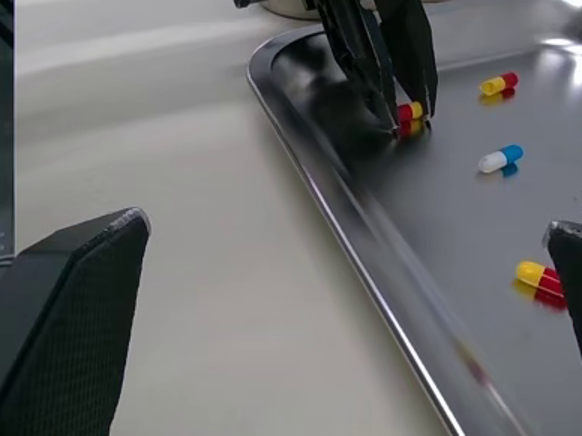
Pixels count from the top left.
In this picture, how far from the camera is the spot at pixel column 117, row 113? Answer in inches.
11.1
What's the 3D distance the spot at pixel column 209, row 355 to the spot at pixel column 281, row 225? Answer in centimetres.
5.9
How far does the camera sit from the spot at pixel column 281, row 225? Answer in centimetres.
21.6
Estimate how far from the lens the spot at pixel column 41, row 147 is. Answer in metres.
0.263
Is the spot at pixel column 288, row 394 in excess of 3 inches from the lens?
Yes.
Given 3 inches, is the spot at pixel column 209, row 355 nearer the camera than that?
No.
